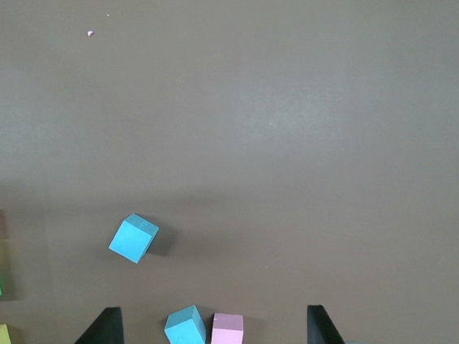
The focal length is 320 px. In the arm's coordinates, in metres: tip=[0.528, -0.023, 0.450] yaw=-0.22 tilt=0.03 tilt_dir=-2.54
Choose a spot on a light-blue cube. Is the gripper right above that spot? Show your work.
Light-blue cube: pixel (134, 237)
Going straight down, the gripper lands at: (232, 195)
Error right in the picture: about -0.177 m
Error up in the picture: about -0.067 m
Picture right, in the arm's axes = (cos(yaw), sin(yaw)) = (cos(-0.22), sin(-0.22)) = (0.976, -0.218)
Picture up, in the arm's axes = (-sin(yaw), cos(yaw)) = (0.218, 0.976)
Move = error right * picture right + error up * picture up = -0.177 * (0.976, -0.218) + (-0.067) * (0.218, 0.976) = (-0.187, -0.027) m
New position = tip + move = (0.528, -0.023) + (-0.187, -0.027) = (0.341, -0.050) m
Distance to move = sqrt((-0.187)^2 + (-0.027)^2) = 0.189 m
Lined up (within 0.02 m)? 0.189 >= 0.02, so no
